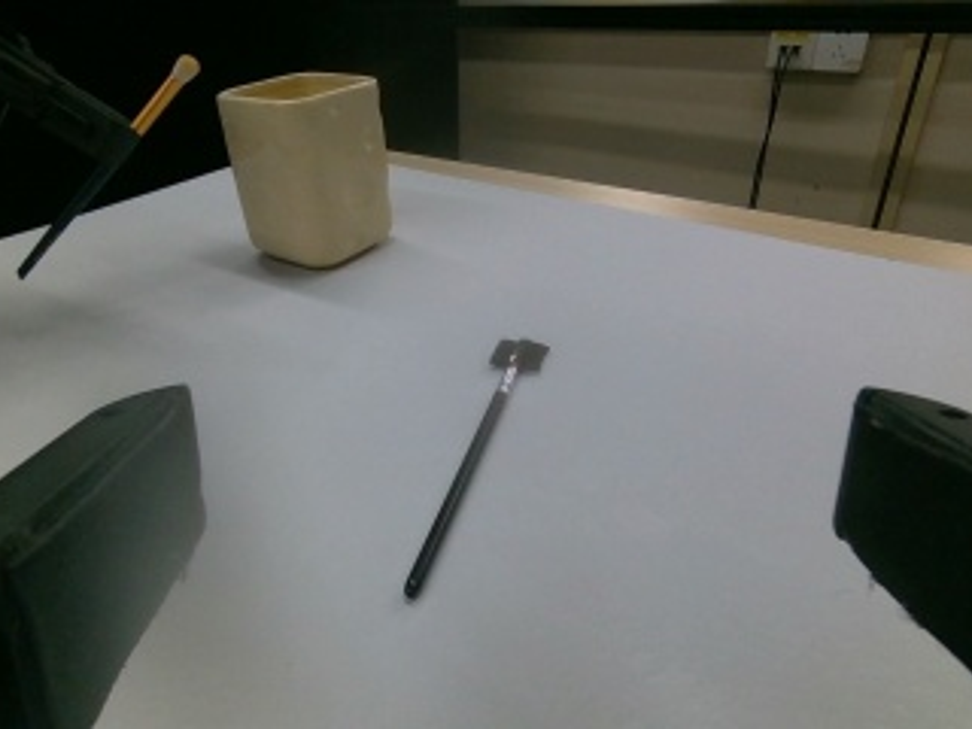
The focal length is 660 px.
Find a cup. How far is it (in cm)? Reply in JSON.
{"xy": [299, 116], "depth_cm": 38.3}
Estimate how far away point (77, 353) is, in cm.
37.1
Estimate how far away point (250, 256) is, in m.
0.473
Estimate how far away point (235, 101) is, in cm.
40.1
